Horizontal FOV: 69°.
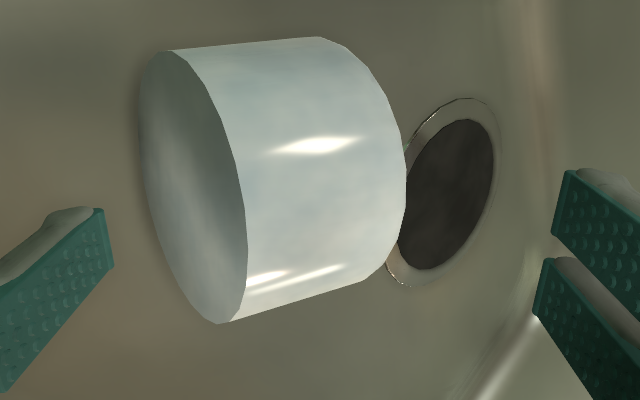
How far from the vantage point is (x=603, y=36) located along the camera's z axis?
12.58 inches

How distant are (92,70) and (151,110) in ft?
0.090

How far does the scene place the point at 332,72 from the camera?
14.7 centimetres

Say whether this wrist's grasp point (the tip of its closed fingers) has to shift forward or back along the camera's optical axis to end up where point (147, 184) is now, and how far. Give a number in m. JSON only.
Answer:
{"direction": "forward", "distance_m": 0.062}

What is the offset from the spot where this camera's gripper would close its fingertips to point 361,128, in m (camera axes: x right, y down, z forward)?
(0.011, -0.033, 0.012)

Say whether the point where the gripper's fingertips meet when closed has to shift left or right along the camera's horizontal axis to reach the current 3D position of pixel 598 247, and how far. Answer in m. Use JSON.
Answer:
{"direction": "right", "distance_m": 0.061}

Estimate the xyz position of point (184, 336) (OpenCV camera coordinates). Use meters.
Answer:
(-0.068, 0.069, 0.237)

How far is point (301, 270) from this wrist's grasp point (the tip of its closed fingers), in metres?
0.017

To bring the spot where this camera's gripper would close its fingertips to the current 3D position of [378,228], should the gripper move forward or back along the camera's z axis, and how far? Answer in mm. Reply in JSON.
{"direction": "forward", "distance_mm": 21}

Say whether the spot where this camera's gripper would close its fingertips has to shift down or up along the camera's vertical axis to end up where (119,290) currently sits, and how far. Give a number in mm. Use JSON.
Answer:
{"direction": "down", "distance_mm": 29}

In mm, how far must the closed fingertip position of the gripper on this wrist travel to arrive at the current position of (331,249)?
14

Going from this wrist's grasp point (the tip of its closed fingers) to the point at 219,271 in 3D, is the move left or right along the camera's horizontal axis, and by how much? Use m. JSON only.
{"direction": "left", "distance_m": 0.033}

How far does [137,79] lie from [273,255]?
0.325 feet

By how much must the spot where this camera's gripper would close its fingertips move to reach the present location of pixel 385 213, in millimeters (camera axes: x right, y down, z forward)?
(19, -7, 19)

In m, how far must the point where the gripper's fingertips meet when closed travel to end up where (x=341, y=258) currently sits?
0.020

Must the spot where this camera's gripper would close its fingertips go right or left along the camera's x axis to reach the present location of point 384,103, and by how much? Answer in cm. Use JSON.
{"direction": "right", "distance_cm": 1.9}

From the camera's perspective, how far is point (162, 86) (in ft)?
0.502

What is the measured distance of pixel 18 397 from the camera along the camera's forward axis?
18.9 centimetres

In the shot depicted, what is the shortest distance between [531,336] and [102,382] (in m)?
0.471

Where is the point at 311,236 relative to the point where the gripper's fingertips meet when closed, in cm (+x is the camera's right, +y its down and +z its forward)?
(-0.4, -0.1, 0.6)
